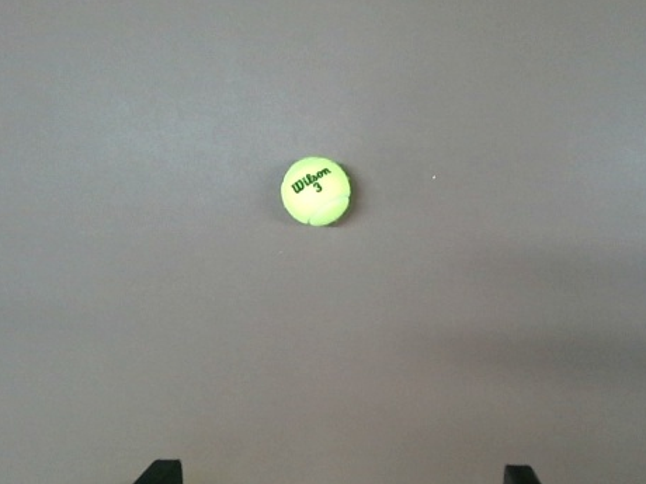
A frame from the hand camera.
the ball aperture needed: 7 centimetres
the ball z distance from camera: 53 centimetres
